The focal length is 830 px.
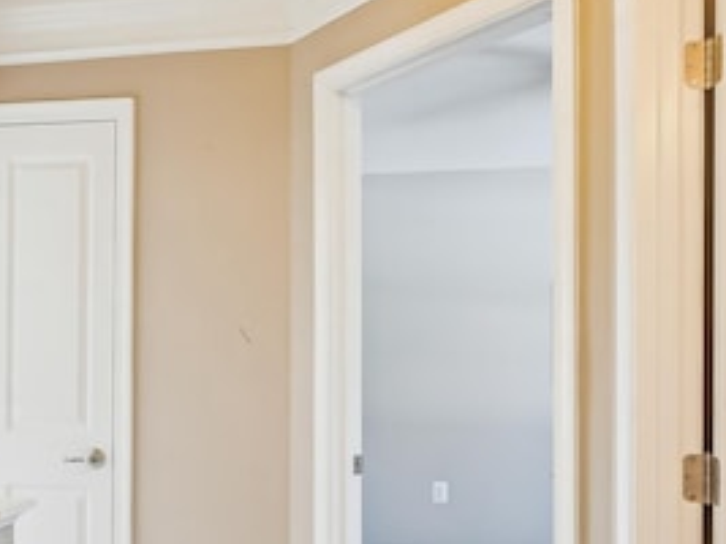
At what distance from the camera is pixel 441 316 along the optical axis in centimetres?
557

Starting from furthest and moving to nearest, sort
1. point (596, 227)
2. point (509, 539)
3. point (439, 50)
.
point (509, 539)
point (439, 50)
point (596, 227)

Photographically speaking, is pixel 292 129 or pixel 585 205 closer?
pixel 585 205

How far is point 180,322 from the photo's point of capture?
2721 mm

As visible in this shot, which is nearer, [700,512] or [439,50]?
[700,512]

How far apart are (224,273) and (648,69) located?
4.81 feet

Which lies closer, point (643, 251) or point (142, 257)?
point (643, 251)

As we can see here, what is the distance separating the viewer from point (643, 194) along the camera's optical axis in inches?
66.7

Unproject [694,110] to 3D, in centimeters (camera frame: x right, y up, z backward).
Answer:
(60, 29, -169)

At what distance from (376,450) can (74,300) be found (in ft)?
10.3

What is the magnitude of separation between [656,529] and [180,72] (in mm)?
2050

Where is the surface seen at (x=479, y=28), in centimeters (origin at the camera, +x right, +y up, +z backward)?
(27, 58, -220)

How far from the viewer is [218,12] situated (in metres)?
2.81

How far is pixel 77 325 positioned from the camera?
2.74m

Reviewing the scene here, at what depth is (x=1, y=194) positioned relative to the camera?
281cm

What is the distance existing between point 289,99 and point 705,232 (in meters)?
1.50

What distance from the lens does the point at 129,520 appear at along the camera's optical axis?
2.63 metres

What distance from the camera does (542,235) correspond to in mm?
5624

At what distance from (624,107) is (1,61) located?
213 centimetres

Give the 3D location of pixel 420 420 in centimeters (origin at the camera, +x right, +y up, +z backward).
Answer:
(36, -100, -551)

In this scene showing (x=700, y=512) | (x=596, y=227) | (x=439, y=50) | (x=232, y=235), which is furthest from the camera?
(x=232, y=235)

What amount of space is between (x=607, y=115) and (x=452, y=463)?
3906 mm

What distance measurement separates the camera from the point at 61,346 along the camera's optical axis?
2.73 metres
